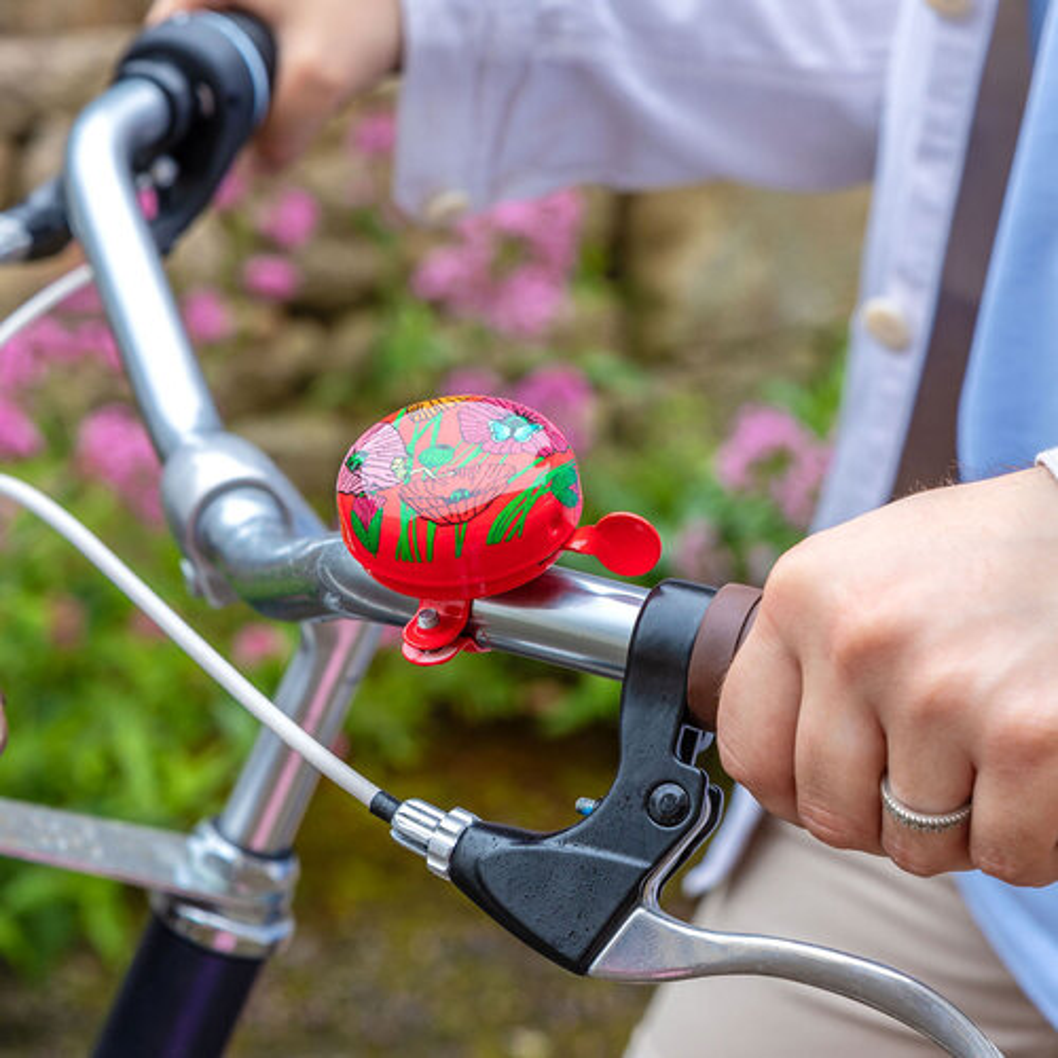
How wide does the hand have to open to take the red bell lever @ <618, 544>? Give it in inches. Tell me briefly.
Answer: In reality, the red bell lever @ <618, 544> is 0.6 inches wide.
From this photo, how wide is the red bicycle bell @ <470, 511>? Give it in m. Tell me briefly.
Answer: For the red bicycle bell @ <470, 511>, the width is 0.061 meters.
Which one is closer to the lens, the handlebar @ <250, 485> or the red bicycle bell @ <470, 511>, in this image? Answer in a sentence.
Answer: Between the handlebar @ <250, 485> and the red bicycle bell @ <470, 511>, the one that comes first in depth is the red bicycle bell.
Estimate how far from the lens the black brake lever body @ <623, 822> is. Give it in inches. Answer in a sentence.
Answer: The z-distance from the camera to the black brake lever body @ <623, 822> is 20.2 inches.
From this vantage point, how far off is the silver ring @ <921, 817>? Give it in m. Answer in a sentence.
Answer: Relative to the camera, the silver ring @ <921, 817> sits at a depth of 0.477 meters.
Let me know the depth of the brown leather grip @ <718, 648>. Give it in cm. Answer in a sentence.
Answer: The brown leather grip @ <718, 648> appears at a camera distance of 50.7 centimeters.
